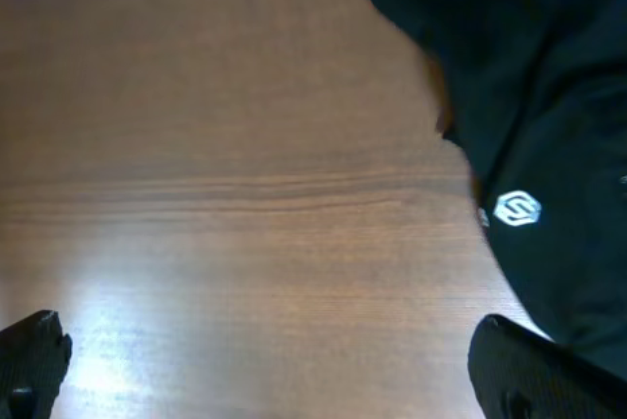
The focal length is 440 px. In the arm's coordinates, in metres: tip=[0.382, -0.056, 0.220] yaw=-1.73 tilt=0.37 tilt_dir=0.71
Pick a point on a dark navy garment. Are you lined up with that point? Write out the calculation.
Dark navy garment: pixel (555, 16)
Going straight down, the gripper lands at: (363, 166)
Gap right in the image ≈ 0.106 m
Gap up in the image ≈ 0.096 m
Image right, in the arm's axes = (cos(yaw), sin(yaw)) = (cos(-1.73), sin(-1.73)) = (-0.159, -0.987)
Image up, in the arm's axes = (-sin(yaw), cos(yaw)) = (0.987, -0.159)
Move = gap right × image right + gap up × image up = 0.106 × (-0.159, -0.987) + 0.096 × (0.987, -0.159) = (0.078, -0.120) m
Target = tip + move = (0.382, -0.056) + (0.078, -0.120) = (0.460, -0.176) m
Length of the move = √(0.078² + (-0.120)²) = 0.143 m
Lined up (within 0.02 m)? 0.143 ≥ 0.02, so no
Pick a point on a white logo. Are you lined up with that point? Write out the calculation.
White logo: pixel (518, 208)
Going straight down, the gripper lands at: (363, 166)
Gap right in the image ≈ 0.098 m
Gap up in the image ≈ -0.018 m
Image right, in the arm's axes = (cos(yaw), sin(yaw)) = (cos(-1.73), sin(-1.73)) = (-0.159, -0.987)
Image up, in the arm's axes = (-sin(yaw), cos(yaw)) = (0.987, -0.159)
Move = gap right × image right + gap up × image up = 0.098 × (-0.159, -0.987) + (-0.018) × (0.987, -0.159) = (-0.033, -0.094) m
Target = tip + move = (0.382, -0.056) + (-0.033, -0.094) = (0.349, -0.150) m
Length of the move = √((-0.033)² + (-0.094)²) = 0.100 m
Lined up (within 0.02 m)? 0.100 ≥ 0.02, so no
